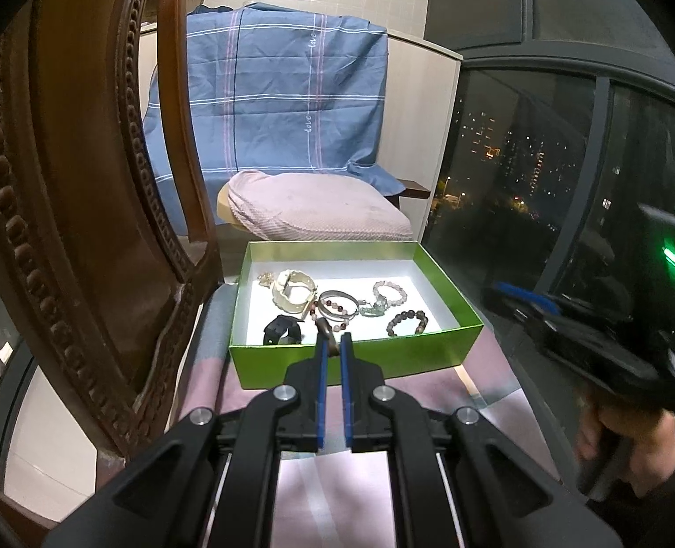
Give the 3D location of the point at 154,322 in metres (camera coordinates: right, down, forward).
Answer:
(-0.147, 0.040, 0.180)

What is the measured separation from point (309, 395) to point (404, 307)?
0.340 metres

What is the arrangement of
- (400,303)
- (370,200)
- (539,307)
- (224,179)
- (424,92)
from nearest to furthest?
1. (539,307)
2. (400,303)
3. (370,200)
4. (224,179)
5. (424,92)

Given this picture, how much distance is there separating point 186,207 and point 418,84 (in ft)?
3.631

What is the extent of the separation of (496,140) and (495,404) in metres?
1.017

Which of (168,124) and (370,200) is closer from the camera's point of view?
(168,124)

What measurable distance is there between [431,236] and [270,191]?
1.017 m

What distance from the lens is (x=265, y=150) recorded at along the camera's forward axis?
2.971ft

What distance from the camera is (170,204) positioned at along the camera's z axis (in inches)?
29.82

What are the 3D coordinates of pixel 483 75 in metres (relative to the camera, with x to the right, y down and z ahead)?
(0.643, -0.864, 0.814)

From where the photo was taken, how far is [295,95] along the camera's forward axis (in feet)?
2.788

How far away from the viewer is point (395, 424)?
65 mm

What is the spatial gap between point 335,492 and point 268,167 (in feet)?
3.173

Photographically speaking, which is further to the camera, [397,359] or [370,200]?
[370,200]

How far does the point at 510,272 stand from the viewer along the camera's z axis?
33.50 inches

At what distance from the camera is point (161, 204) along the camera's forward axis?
20.0cm

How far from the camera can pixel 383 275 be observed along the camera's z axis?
453 mm

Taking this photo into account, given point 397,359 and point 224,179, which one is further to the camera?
point 224,179

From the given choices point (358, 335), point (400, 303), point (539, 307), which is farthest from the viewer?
point (400, 303)

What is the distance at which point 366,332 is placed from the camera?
1.163 feet

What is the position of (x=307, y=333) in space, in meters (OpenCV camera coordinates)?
(-0.038, 0.076, 0.339)

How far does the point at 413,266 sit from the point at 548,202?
63.6 cm

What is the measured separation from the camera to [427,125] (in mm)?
1038
